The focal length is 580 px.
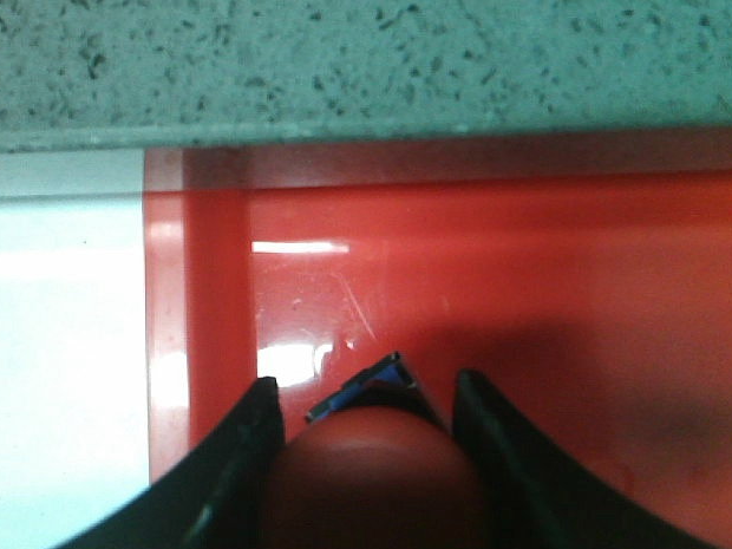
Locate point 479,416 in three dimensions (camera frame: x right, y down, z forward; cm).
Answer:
(1.8, 2.3, 9.5)

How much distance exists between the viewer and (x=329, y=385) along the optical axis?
19.6cm

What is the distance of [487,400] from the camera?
0.100m

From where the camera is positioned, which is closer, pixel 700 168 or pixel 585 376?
pixel 700 168

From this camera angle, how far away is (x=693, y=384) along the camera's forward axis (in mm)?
193

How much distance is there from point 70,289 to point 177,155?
4.45 inches

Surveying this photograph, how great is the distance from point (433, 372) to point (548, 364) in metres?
0.038

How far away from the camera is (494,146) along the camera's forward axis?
0.383 feet

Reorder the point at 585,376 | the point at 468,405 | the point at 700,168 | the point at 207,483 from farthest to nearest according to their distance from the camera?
the point at 585,376 > the point at 700,168 > the point at 468,405 > the point at 207,483

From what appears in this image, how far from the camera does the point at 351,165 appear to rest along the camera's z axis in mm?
130

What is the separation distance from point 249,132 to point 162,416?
3.82 inches

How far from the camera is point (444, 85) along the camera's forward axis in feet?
0.349

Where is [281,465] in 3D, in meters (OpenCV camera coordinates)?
(-0.013, 0.030, 0.092)

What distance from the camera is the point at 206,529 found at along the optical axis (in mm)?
67

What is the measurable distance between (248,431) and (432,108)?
6.4cm

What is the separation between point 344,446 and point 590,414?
0.131m

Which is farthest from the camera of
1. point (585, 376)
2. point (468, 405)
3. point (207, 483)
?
point (585, 376)

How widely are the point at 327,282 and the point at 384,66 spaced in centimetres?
10.1

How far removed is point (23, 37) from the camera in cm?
10.7

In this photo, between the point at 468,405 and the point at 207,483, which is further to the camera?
the point at 468,405

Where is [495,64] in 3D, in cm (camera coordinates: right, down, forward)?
(2.4, -3.9, 10.6)

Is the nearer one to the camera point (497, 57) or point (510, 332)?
point (497, 57)

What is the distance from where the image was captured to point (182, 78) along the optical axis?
4.20 inches
